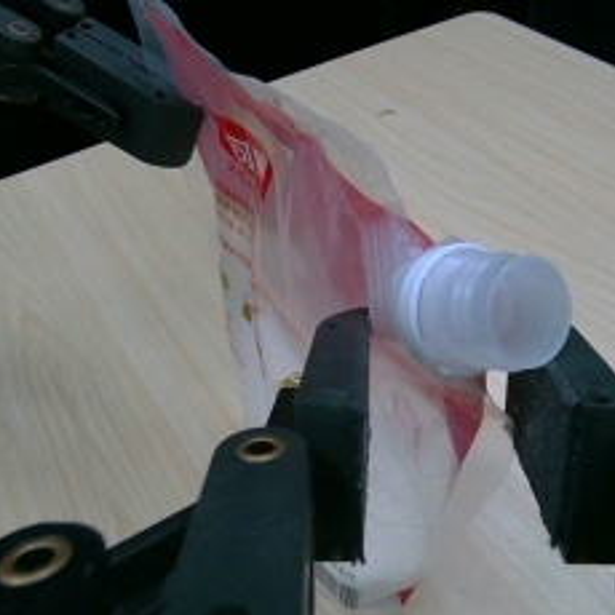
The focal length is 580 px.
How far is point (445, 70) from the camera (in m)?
0.536
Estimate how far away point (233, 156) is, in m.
0.160
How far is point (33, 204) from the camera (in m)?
0.416
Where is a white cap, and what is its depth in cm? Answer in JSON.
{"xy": [482, 300], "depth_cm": 7.6}
